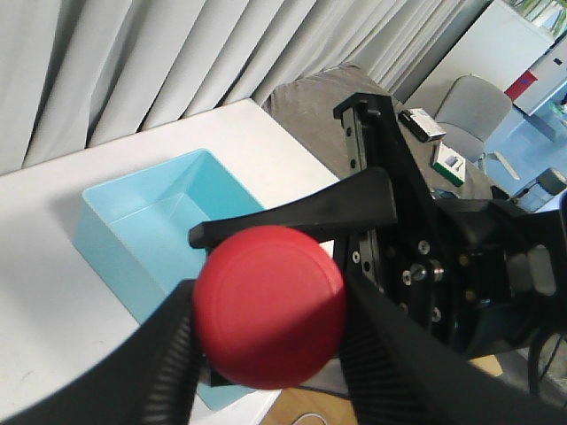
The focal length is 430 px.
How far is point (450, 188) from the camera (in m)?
1.378
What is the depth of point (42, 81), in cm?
52.1
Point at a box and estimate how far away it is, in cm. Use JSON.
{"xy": [449, 164], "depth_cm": 143.5}
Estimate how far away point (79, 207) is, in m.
0.638
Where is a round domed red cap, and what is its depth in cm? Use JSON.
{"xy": [270, 297], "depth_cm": 10.1}
